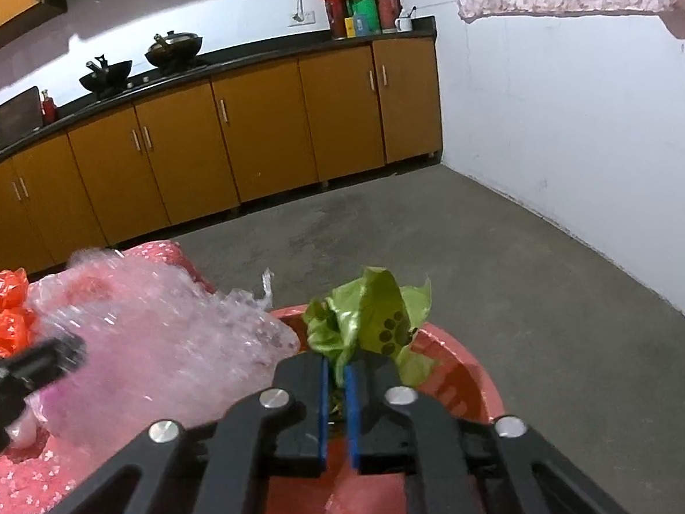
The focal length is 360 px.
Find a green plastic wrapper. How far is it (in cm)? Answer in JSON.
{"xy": [375, 314], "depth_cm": 10.9}
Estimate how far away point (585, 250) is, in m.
1.075
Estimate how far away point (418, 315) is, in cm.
11.8
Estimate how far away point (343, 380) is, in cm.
9.4
